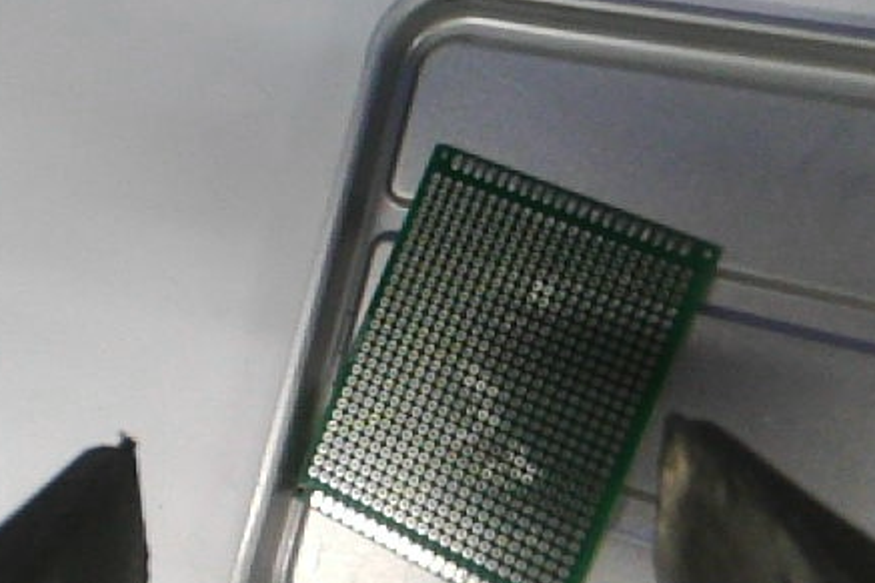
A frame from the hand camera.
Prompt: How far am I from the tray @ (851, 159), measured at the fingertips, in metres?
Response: 0.120 metres.

